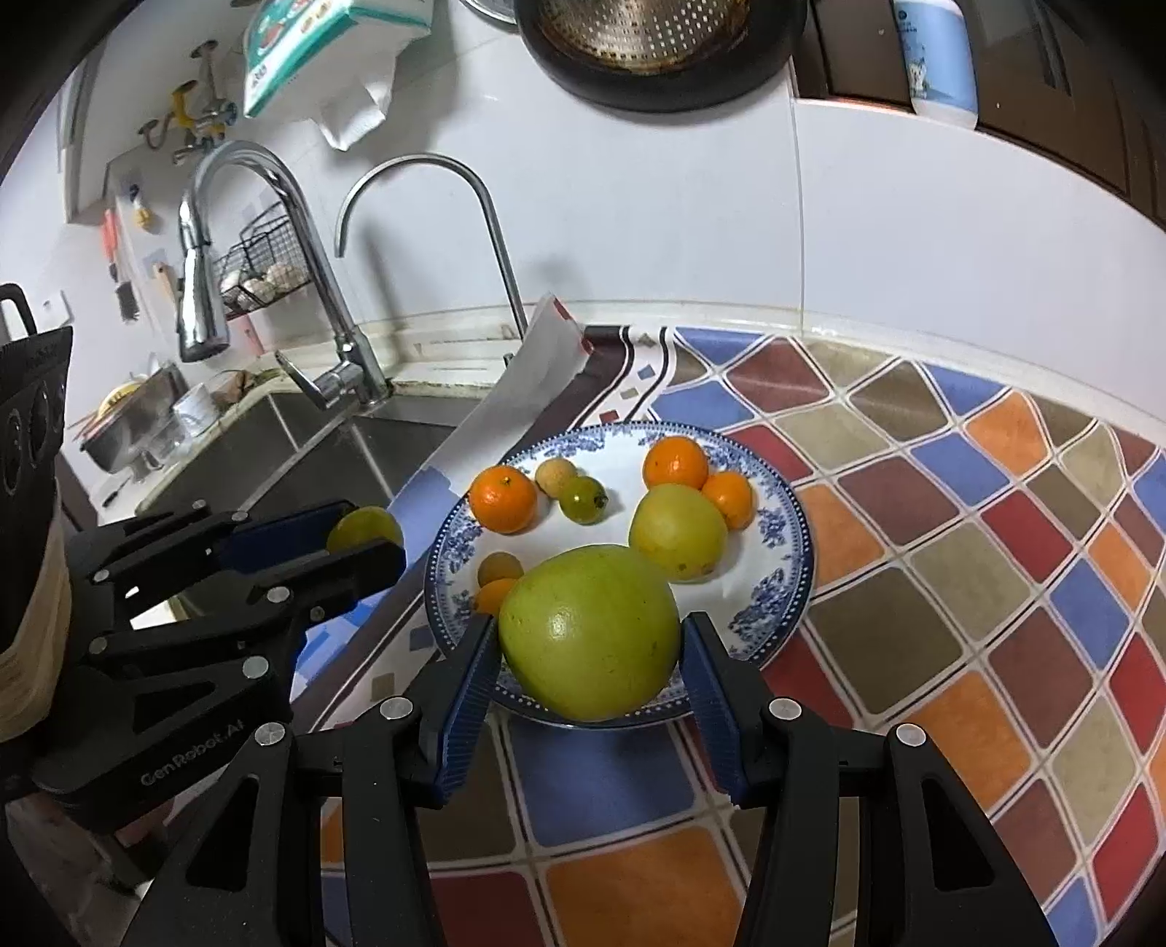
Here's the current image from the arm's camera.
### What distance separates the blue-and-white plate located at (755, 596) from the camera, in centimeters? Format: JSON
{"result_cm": 20.9}

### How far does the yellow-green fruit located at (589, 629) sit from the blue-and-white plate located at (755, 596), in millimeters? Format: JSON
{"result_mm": 133}

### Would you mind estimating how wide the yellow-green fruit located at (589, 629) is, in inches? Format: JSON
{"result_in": 1.8}

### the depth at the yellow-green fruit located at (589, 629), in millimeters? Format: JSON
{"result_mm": 105}

